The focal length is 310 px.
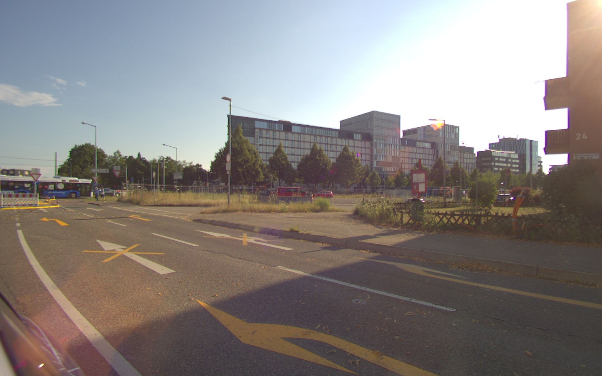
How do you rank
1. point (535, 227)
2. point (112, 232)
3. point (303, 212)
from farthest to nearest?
point (303, 212)
point (112, 232)
point (535, 227)

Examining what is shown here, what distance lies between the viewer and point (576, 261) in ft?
19.8

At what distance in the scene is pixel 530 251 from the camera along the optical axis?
6.90 m

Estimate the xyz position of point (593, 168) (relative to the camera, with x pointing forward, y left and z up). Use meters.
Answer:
(13.03, -12.35, 0.74)

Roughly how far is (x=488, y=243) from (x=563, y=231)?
2303 mm

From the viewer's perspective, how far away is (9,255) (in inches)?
274

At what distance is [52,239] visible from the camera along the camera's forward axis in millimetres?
9258

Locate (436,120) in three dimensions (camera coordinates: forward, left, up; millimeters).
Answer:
(25435, -11375, 5279)

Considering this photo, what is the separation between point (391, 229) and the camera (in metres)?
10.9

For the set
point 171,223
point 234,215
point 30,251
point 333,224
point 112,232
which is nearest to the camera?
point 30,251

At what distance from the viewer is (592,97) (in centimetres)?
1553

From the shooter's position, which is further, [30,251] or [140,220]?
[140,220]

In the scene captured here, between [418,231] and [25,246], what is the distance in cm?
1133

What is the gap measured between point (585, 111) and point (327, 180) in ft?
200

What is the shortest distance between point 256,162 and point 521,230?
59572mm

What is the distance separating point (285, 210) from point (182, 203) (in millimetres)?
14822

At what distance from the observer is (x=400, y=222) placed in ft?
38.1

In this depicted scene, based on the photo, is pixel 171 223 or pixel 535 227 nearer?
pixel 535 227

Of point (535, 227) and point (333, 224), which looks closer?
point (535, 227)

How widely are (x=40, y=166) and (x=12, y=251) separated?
27.3m

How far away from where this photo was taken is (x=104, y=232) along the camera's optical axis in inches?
414

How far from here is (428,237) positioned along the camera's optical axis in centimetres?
890

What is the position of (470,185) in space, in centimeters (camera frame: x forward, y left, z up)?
(2191, -1217, 9)
